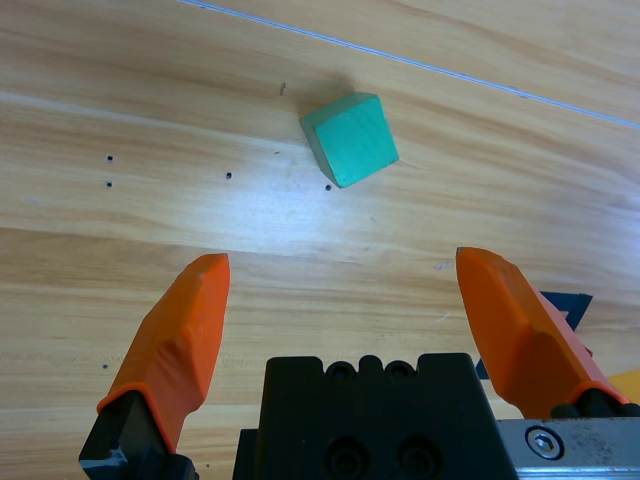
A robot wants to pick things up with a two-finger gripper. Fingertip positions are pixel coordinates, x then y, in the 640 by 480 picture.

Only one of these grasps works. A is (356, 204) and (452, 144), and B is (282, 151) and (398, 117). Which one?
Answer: B

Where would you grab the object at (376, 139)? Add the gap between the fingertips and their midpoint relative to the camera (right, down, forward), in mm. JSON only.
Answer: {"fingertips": [[292, 171], [393, 102]], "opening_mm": 78, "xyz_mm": [15, -67, 249]}

